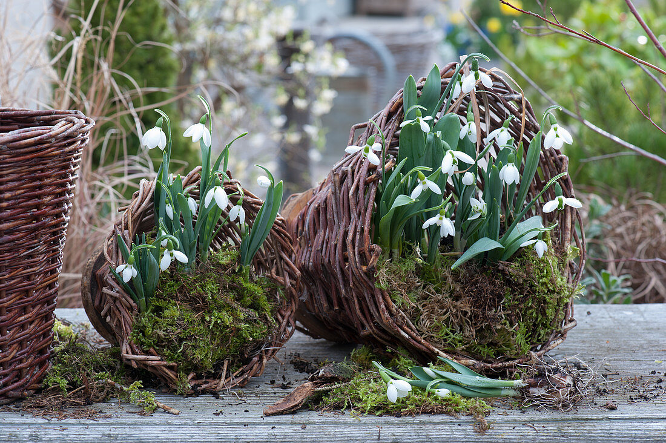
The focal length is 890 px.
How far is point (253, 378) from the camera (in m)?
0.704
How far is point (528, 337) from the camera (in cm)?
68.8
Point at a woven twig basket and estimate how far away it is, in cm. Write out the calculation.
Pixel: (358, 257)
Edges: (299, 310), (536, 129)
Apparent span = √((536 - 299)² + (310 - 129)²) = 298 px
True span ≈ 23.0 cm
Distance from the camera = focal length · true span / apparent span = 890 · 23.0 / 298 = 68.7 cm
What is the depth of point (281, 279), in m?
0.686
